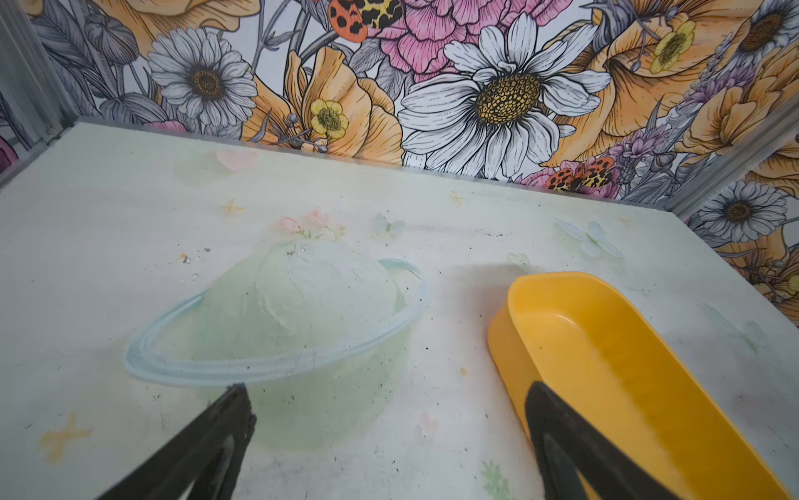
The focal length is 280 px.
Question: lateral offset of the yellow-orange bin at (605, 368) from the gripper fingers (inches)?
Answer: Right 9.4 in

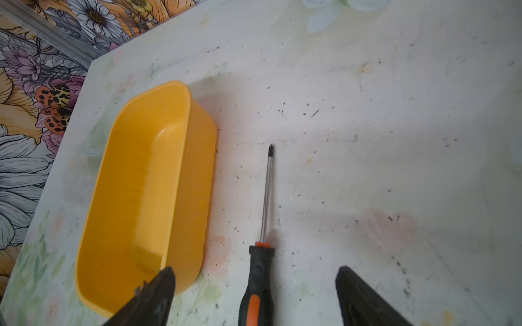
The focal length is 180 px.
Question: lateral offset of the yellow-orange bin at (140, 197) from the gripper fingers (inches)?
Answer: Left 7.3 in

